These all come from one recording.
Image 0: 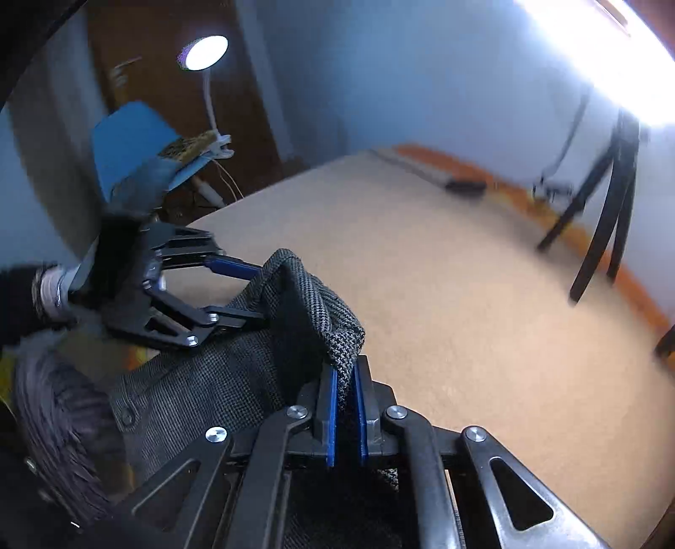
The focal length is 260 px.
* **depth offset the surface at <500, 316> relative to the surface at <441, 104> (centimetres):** -20
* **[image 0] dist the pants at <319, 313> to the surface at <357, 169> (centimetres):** 38
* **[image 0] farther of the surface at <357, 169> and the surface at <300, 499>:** surface at <357, 169>
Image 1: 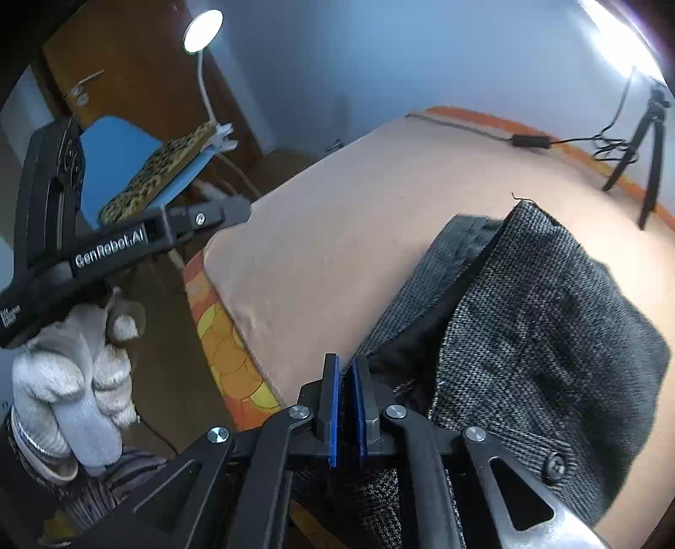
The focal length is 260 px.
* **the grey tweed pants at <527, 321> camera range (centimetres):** 12
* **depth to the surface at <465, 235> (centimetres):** 18
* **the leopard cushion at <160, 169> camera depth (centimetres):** 48
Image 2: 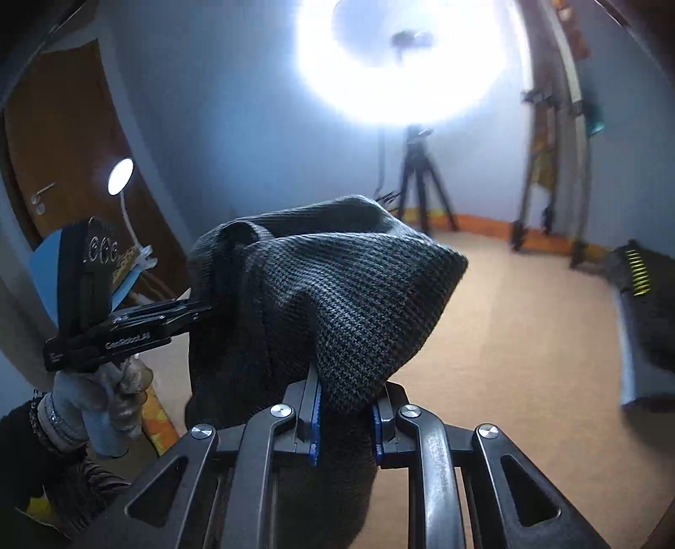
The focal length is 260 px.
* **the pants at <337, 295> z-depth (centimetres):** 10
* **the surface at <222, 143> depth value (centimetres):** 75
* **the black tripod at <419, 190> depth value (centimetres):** 37
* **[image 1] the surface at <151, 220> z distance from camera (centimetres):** 9
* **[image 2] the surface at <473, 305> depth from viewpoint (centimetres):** 28
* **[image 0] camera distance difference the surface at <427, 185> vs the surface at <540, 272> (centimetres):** 14
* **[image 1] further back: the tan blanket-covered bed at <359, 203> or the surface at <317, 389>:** tan blanket-covered bed at <359, 203>
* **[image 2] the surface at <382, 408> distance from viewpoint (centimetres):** 8
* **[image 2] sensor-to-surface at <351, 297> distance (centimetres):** 10
